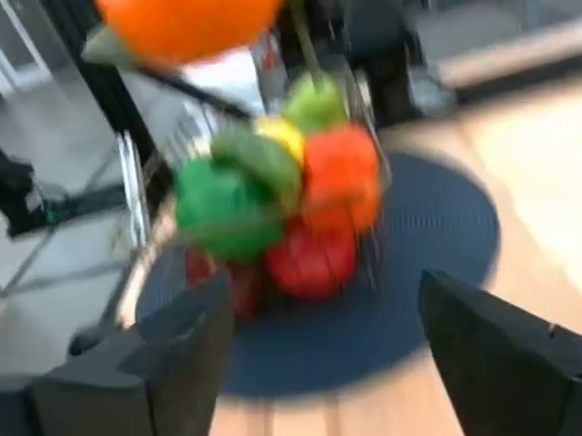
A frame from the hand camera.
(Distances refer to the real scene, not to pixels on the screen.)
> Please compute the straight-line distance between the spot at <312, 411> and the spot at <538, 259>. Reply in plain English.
The 3D distance between the spot at <312, 411> and the spot at <538, 259> comes to 21.6 cm.
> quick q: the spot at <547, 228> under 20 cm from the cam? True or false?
False.
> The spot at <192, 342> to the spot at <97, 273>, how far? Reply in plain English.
The direct distance between the spot at <192, 342> and the spot at <97, 273> works out to 225.9 cm.
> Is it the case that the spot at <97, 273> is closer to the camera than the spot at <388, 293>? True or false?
False.
